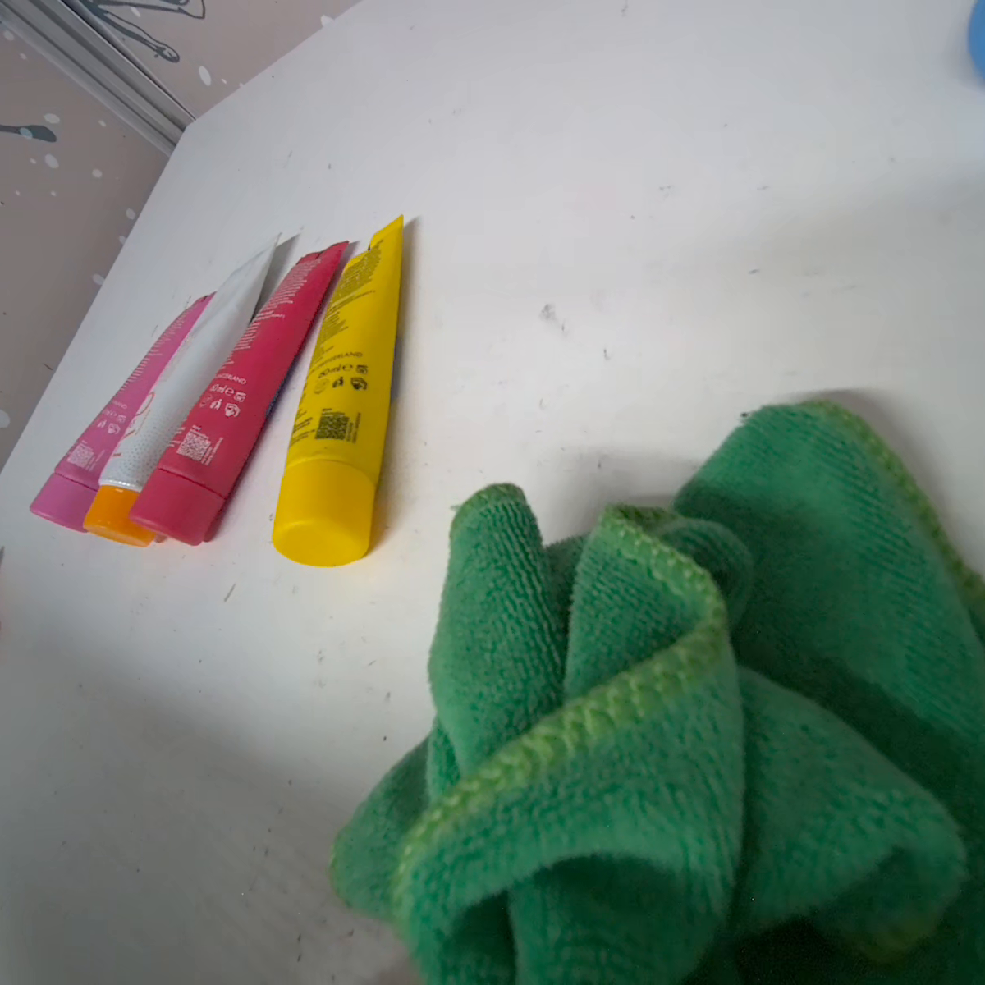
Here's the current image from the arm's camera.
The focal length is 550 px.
### Suppose the image were accidentally flipped left-to-right. On which side of centre would the yellow tube then be, left or right?
Right

### Does the left half of the photo contain more or less of the yellow tube than the right half?
More

